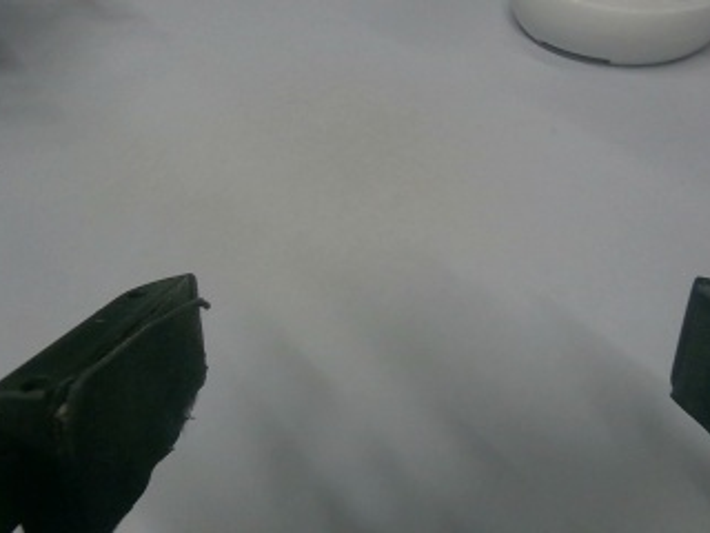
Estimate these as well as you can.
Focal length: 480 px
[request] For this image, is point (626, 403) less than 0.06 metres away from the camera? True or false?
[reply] False
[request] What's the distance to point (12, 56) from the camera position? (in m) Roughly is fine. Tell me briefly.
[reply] The depth of point (12, 56) is 0.29 metres.
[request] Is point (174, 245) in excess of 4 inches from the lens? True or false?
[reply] True
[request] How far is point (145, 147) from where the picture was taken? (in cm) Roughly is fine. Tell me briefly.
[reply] Looking through the camera, point (145, 147) is about 23 centimetres away.
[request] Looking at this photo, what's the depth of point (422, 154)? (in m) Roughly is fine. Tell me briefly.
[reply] From where the picture was taken, point (422, 154) is about 0.21 metres away.
